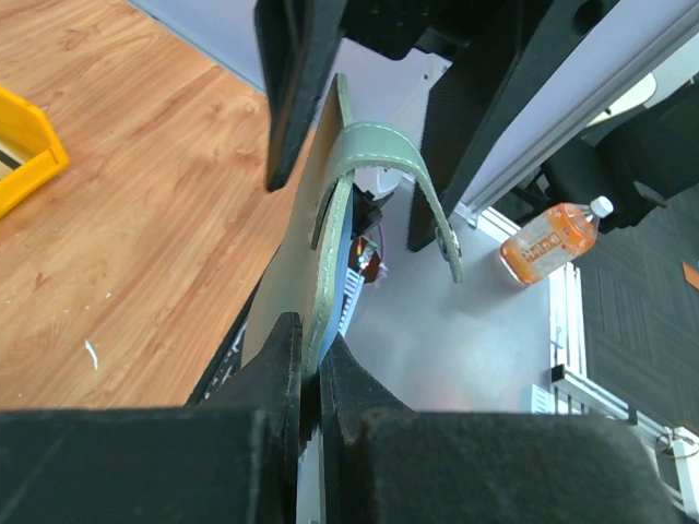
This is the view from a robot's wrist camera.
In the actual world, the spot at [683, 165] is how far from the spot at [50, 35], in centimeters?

245.5 centimeters

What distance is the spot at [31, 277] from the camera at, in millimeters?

478 millimeters

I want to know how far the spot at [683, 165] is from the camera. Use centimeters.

219.1 centimeters

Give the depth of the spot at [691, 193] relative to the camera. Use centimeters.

449.5 centimeters

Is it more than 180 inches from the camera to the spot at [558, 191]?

no

